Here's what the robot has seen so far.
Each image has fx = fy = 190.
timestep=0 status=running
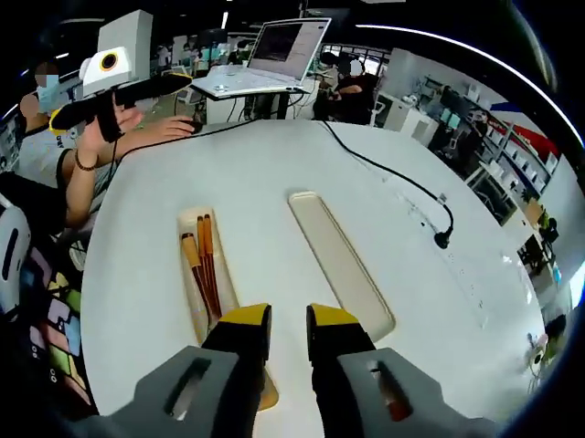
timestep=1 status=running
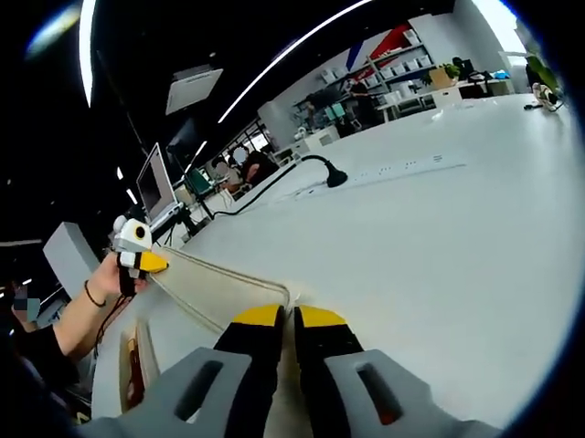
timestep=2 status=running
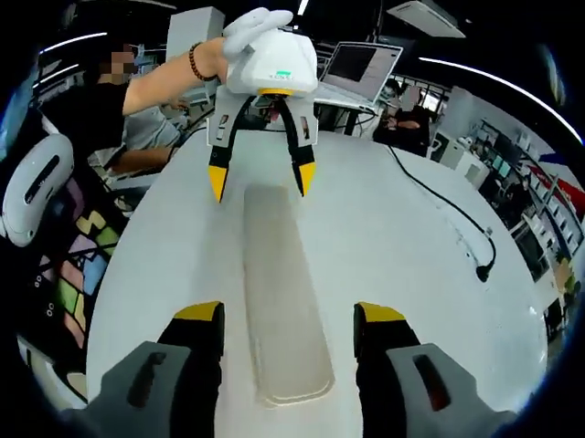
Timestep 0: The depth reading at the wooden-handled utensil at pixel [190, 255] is 198 mm.
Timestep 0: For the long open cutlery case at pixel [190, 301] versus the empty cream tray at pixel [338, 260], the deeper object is the empty cream tray.
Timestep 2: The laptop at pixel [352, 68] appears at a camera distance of 500 mm.
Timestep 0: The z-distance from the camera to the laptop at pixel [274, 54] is 466 mm.
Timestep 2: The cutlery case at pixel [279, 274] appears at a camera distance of 194 mm.
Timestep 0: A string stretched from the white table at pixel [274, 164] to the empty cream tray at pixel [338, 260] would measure 224 mm.
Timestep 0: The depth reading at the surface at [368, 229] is 286 mm.
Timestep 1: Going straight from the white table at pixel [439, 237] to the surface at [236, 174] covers 2726 mm.
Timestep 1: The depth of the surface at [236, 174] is 2614 mm.
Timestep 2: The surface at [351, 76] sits 507 mm from the camera.
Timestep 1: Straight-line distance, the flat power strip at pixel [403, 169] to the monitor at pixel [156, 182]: 753 mm.
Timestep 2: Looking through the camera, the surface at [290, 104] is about 173 mm away.
